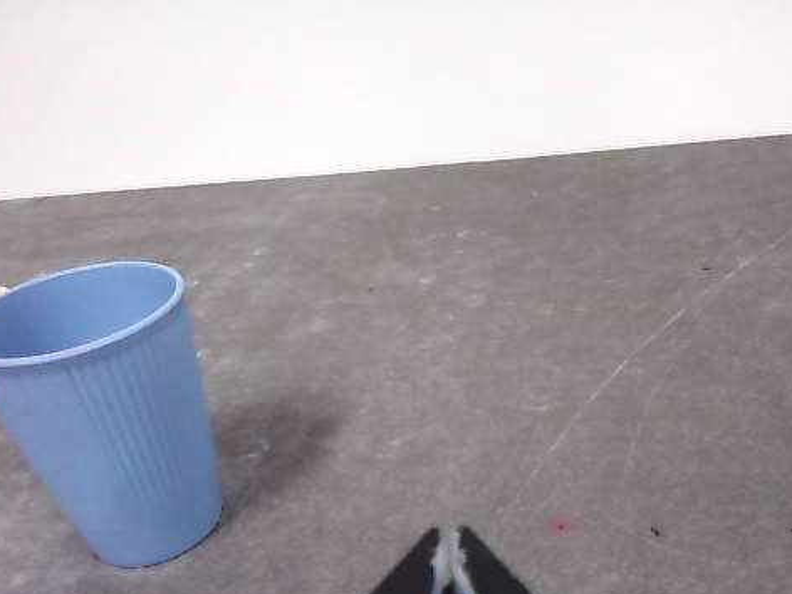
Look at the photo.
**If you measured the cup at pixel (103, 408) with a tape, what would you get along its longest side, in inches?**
The real-world length of the cup at pixel (103, 408) comes to approximately 4.7 inches.

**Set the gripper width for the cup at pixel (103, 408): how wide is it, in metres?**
To fit around the cup at pixel (103, 408), the fingers should spread 0.069 metres.

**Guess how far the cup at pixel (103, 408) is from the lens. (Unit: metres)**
The distance between the lens and the cup at pixel (103, 408) is 0.253 metres.

